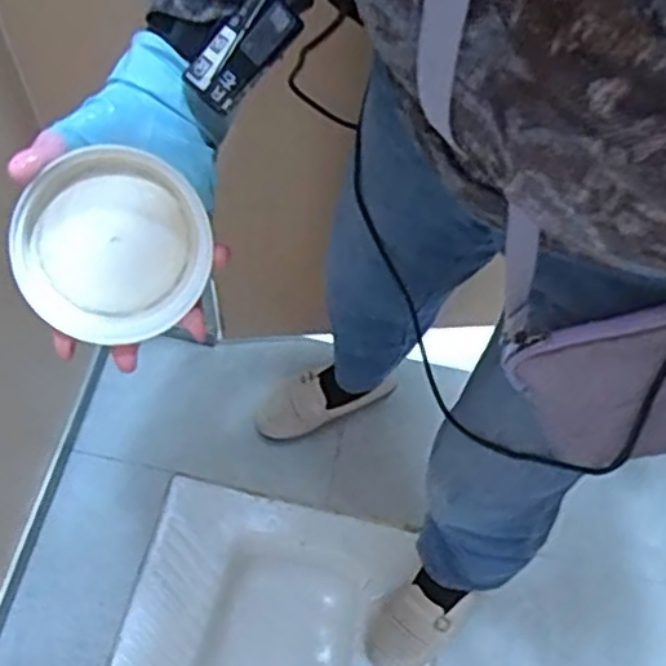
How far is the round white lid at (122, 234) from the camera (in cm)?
43.1
